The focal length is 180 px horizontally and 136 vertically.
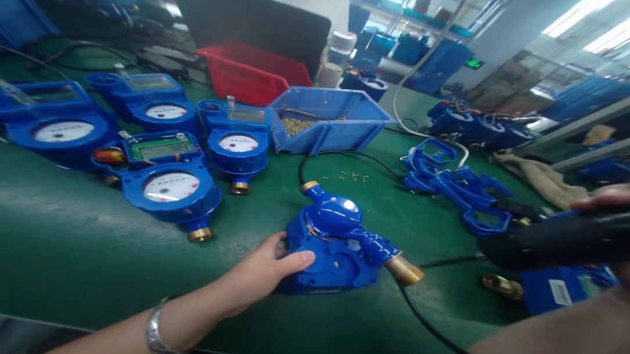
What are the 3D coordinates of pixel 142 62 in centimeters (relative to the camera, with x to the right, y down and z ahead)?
(-45.5, -39.8, 48.7)

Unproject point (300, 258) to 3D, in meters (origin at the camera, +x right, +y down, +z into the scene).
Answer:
(-0.014, 0.107, 0.175)

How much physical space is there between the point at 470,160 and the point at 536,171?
0.551ft

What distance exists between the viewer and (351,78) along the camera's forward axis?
0.613m

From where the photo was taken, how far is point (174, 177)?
8.68 inches

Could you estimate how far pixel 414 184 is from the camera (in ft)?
1.349

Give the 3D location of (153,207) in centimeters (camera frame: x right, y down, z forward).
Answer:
(-16.9, 4.3, 18.3)

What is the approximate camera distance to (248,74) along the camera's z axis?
16.64 inches

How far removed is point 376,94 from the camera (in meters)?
0.609

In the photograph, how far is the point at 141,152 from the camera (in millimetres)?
215

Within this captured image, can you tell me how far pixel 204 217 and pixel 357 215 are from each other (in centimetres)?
21.3

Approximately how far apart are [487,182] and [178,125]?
2.362ft

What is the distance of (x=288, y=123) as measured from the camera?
0.457 metres

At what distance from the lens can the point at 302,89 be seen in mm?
412

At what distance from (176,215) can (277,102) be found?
0.354 metres

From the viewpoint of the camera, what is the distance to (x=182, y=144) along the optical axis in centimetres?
23.7

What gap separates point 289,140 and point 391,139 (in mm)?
382
